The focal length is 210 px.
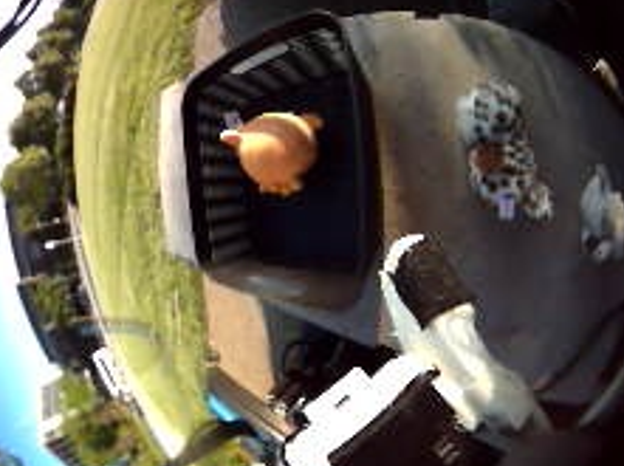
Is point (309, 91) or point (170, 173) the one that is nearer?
point (309, 91)

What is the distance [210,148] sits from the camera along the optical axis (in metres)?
0.359

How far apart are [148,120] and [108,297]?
4.288 m

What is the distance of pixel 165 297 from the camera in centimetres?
204.9

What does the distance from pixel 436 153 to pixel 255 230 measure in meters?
0.361

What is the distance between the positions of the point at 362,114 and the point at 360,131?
1.17 inches

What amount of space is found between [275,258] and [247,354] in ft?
4.781

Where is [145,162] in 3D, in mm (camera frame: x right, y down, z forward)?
(-1635, -764, 1700)

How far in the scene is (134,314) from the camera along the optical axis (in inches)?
118.03

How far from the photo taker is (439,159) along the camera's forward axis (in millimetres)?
284

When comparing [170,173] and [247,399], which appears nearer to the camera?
[247,399]

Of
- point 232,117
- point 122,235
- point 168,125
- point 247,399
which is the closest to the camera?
point 232,117

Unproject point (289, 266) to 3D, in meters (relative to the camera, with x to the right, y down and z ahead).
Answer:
(-0.041, 0.063, 0.398)

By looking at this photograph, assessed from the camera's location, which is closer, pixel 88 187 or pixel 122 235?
pixel 122 235

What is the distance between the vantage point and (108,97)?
2.092 metres

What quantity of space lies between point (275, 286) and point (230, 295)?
1280mm

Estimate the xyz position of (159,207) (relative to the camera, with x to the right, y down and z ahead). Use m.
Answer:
(-1.409, -0.266, 1.684)

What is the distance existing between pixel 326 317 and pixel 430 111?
411 millimetres

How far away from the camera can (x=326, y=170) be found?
14.21 inches

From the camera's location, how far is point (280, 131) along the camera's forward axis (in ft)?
0.931

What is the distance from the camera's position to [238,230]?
1.415 ft

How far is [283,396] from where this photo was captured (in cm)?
34.8

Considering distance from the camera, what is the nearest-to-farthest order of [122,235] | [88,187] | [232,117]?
[232,117]
[122,235]
[88,187]
